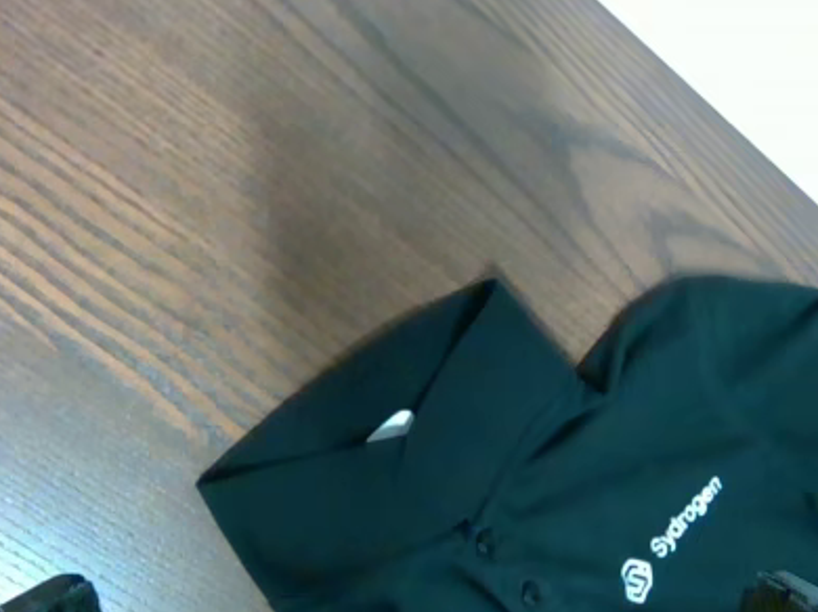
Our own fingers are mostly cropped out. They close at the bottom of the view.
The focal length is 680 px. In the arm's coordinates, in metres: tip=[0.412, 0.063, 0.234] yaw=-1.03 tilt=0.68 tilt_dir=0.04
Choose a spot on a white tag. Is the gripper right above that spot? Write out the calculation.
White tag: at (397, 426)
Going straight down, the gripper lands at: (234, 500)
Offset right in the image ≈ 0.080 m
Offset up in the image ≈ 0.036 m
Image right, in the arm's axes = (cos(yaw), sin(yaw)) = (cos(-1.03), sin(-1.03)) = (0.515, -0.857)
Image up, in the arm's axes = (-sin(yaw), cos(yaw)) = (0.857, 0.515)
Move = offset right × image right + offset up × image up = 0.080 × (0.515, -0.857) + 0.036 × (0.857, 0.515) = (0.072, -0.050) m
Goal = tip + move = (0.412, 0.063) + (0.072, -0.050) = (0.484, 0.013) m
Distance to move = √(0.072² + (-0.050)²) = 0.088 m
Lined up (within 0.02 m)? 0.088 ≥ 0.02, so no
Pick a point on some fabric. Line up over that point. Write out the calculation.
Fabric: at (504, 558)
Going straight down, the gripper lands at: (234, 500)
Offset right in the image ≈ 0.139 m
Offset up in the image ≈ -0.032 m
Image right, in the arm's axes = (cos(yaw), sin(yaw)) = (cos(-1.03), sin(-1.03)) = (0.515, -0.857)
Image up, in the arm's axes = (-sin(yaw), cos(yaw)) = (0.857, 0.515)
Move = offset right × image right + offset up × image up = 0.139 × (0.515, -0.857) + (-0.032) × (0.857, 0.515) = (0.044, -0.136) m
Goal = tip + move = (0.412, 0.063) + (0.044, -0.136) = (0.456, -0.073) m
Distance to move = √(0.044² + (-0.136)²) = 0.143 m
Lined up before the move (within 0.02 m)? 0.143 ≥ 0.02, so no
